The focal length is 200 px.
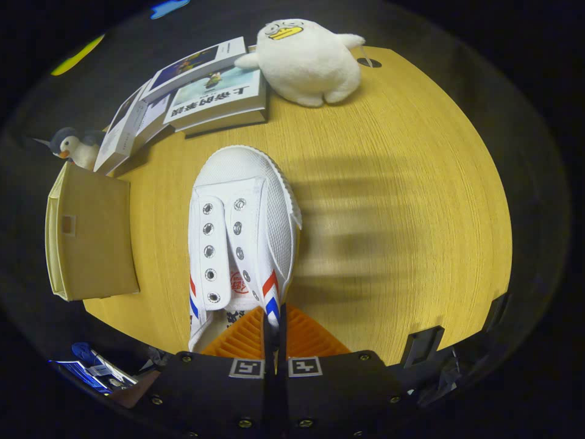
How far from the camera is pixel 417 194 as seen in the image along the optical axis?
0.235m

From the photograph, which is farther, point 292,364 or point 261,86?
point 261,86

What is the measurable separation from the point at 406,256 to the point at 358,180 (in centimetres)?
13.2

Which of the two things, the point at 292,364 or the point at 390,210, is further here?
the point at 390,210

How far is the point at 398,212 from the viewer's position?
237 mm

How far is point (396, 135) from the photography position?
248 millimetres

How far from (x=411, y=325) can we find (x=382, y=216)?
189mm

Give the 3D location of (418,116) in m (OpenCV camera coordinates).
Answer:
(0.217, -0.200, 0.243)

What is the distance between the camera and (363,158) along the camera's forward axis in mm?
253

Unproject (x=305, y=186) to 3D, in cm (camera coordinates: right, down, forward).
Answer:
(1.8, -5.0, 26.1)

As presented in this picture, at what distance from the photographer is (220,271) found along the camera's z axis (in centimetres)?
12.0

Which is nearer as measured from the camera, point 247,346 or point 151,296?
point 247,346

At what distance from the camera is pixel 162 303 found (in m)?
0.281

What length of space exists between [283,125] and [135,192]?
33.1 centimetres

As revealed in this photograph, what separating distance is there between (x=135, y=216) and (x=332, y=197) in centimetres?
37.1

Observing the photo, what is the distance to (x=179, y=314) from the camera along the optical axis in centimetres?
27.3

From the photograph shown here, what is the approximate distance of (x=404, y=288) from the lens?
224 millimetres

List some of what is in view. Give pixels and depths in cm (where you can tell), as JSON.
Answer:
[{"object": "yellow wooden table", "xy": [398, 201], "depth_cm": 23.9}, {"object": "pale beige storage box", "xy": [90, 240]}]
